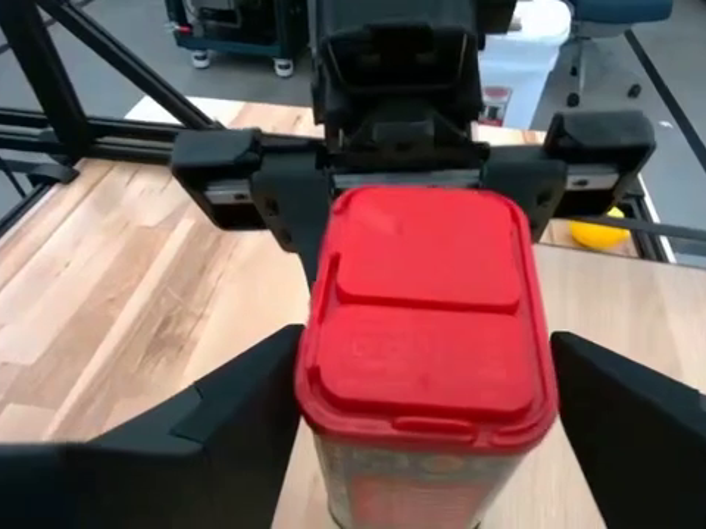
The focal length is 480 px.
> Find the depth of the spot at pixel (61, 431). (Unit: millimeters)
399
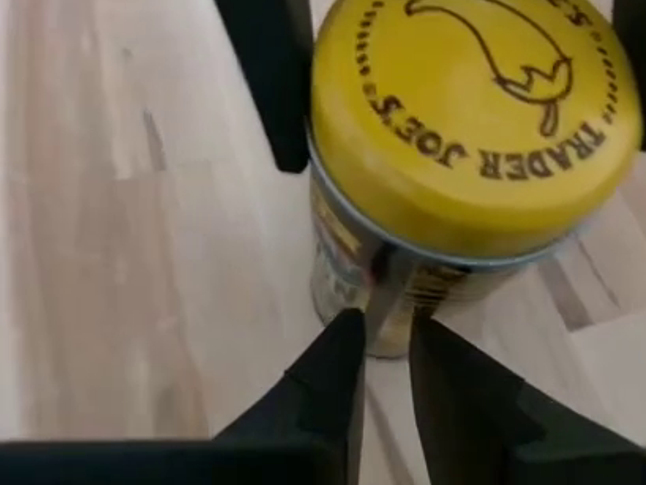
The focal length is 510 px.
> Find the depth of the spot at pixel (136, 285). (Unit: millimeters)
173
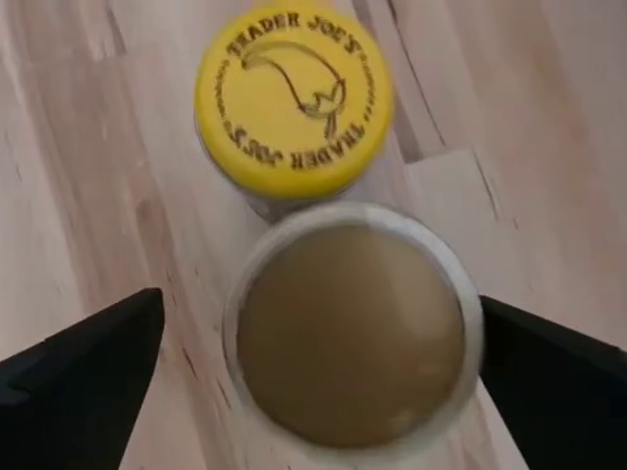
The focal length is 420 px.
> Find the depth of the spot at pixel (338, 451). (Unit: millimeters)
93
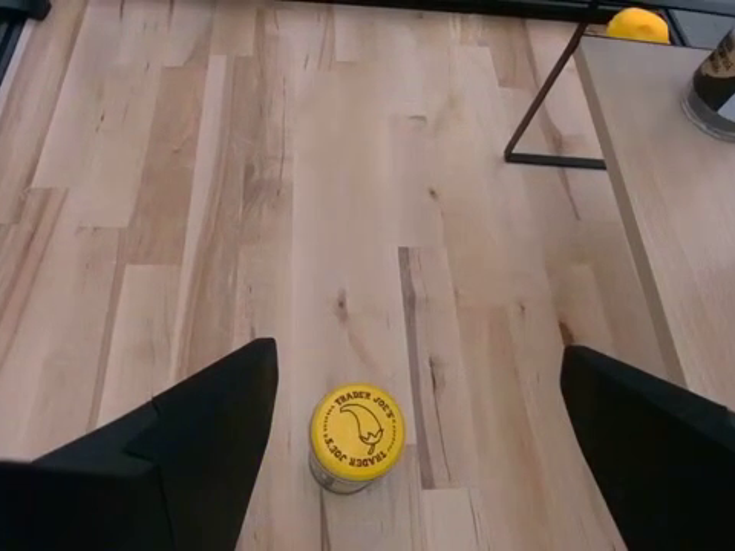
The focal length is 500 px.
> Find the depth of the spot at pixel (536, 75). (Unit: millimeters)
558
